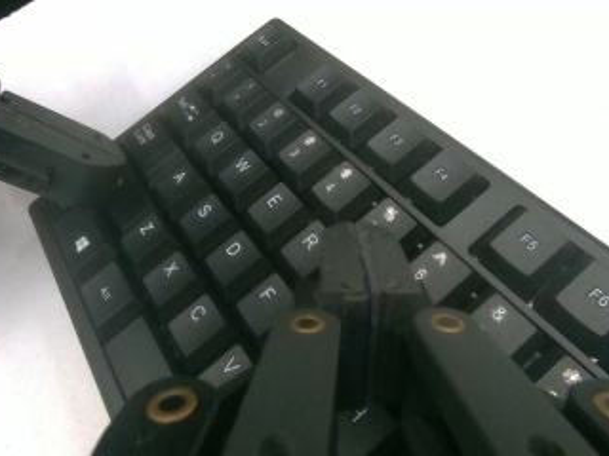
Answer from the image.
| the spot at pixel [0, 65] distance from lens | 240 mm |
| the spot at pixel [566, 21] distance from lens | 155 mm |
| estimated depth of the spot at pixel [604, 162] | 126 mm |
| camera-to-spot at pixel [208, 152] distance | 142 mm |
